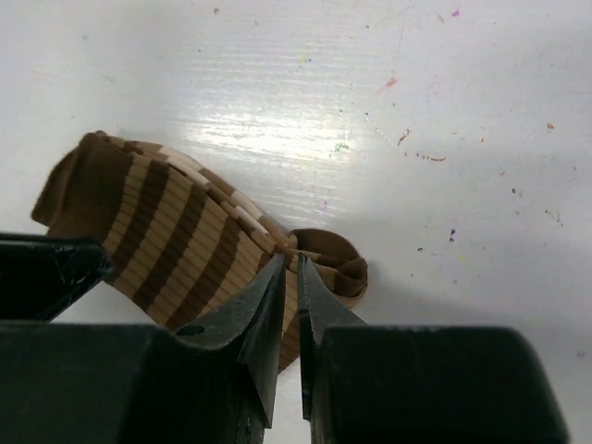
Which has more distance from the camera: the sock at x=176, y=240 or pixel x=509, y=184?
sock at x=176, y=240
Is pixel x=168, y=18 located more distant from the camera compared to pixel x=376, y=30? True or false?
True.
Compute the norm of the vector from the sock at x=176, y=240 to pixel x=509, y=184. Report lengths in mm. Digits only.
165
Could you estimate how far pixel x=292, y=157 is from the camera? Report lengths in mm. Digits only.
190
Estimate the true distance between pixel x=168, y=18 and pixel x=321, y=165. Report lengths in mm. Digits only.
124
